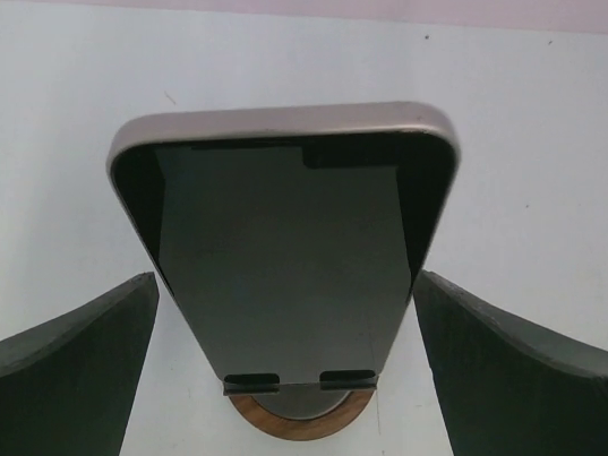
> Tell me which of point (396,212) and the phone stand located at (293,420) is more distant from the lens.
The phone stand located at (293,420)
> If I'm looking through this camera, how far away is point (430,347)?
About 13.3 cm
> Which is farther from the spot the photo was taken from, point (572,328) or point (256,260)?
Point (572,328)
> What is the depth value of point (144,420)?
About 25.2 cm
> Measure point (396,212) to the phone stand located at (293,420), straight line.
About 18.8 cm
